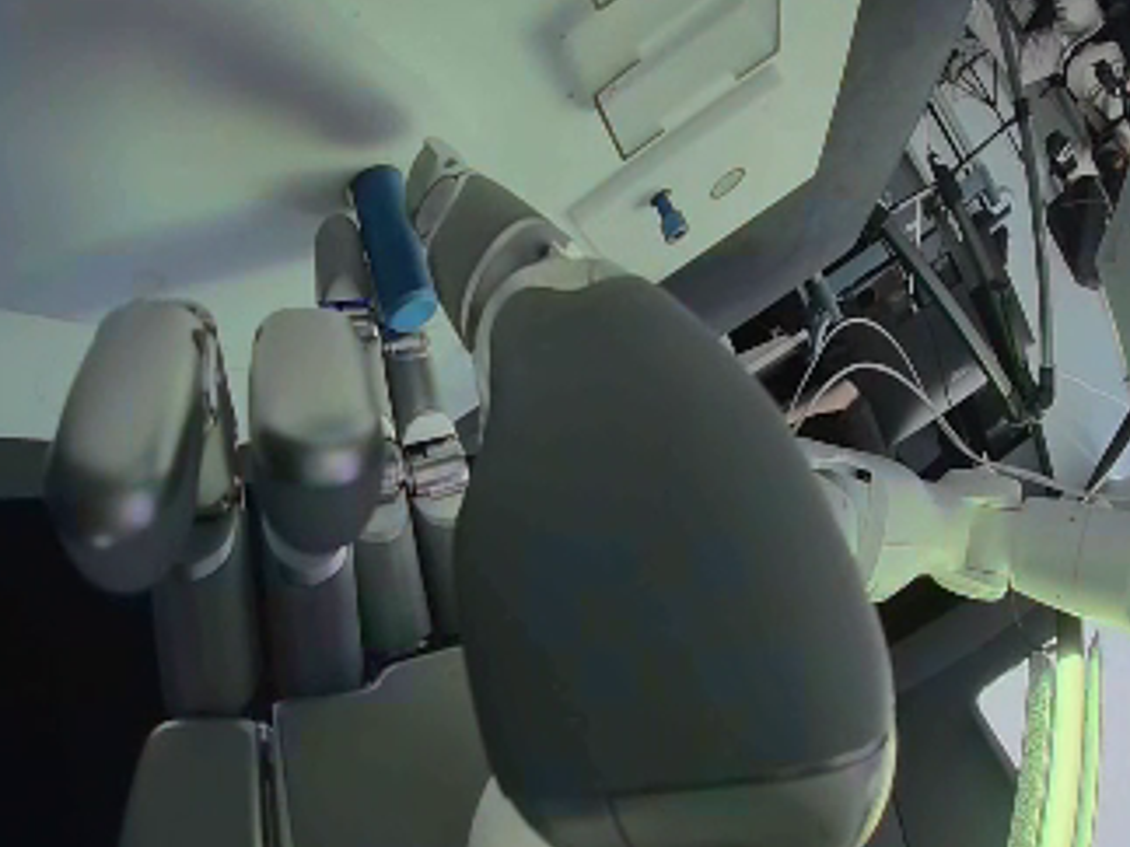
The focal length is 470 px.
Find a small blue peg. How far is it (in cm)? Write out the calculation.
Position in the image: (393, 246)
Edges: (375, 166), (414, 333)
Size in the image = √((414 - 375)² + (333 - 166)²) = 171 px
Real size ≈ 4.3 cm
Distance = focal length · real size / size in the image = 470 · 4.3 / 171 = 11.8 cm
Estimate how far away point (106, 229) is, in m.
0.104
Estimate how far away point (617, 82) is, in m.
0.128
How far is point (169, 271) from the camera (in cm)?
13.1
